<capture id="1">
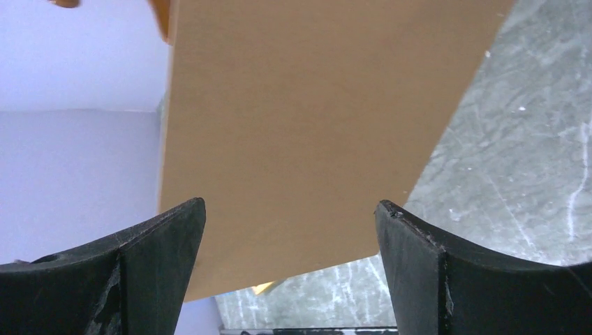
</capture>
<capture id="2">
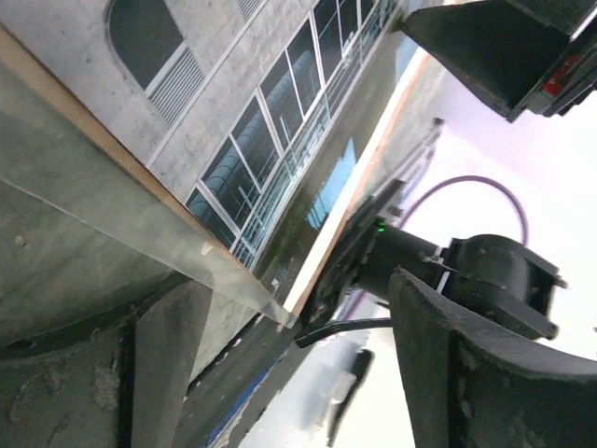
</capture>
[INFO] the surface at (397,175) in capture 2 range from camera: 0.41 m
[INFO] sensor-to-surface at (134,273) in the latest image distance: 0.12 m
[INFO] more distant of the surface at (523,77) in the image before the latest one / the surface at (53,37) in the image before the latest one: the surface at (53,37) in the image before the latest one
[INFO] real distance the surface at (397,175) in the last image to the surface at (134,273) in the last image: 0.34 m
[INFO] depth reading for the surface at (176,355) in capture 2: 0.12 m
